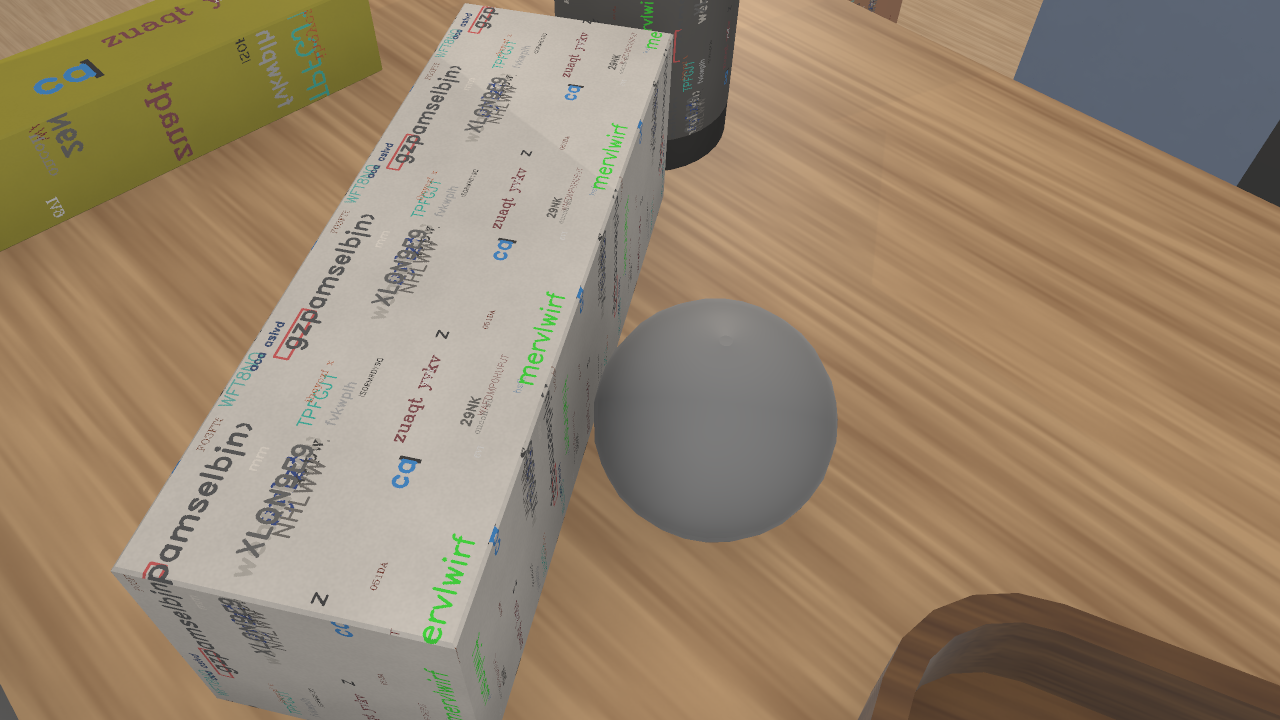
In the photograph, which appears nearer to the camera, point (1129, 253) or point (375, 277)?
point (375, 277)

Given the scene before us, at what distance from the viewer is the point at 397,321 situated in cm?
23.8

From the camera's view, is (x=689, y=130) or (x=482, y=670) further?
(x=689, y=130)

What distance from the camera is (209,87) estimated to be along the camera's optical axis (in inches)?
14.51

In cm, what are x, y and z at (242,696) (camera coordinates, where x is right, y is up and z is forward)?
(-9.9, -8.4, 24.2)

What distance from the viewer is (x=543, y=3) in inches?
18.16

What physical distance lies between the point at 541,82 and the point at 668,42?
0.153ft

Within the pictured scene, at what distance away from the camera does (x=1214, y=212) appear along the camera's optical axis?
38.0cm

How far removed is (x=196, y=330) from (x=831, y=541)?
218 mm

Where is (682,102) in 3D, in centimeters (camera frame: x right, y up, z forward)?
(1.6, 9.6, 36.3)

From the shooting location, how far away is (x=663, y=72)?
0.315 meters

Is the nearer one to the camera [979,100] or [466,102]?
[466,102]

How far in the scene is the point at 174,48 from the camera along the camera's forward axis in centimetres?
36.0

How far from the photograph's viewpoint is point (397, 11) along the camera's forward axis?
45.3cm

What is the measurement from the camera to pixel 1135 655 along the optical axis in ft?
0.749

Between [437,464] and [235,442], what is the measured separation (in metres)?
0.045

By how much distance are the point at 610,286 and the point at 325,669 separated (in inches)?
5.21
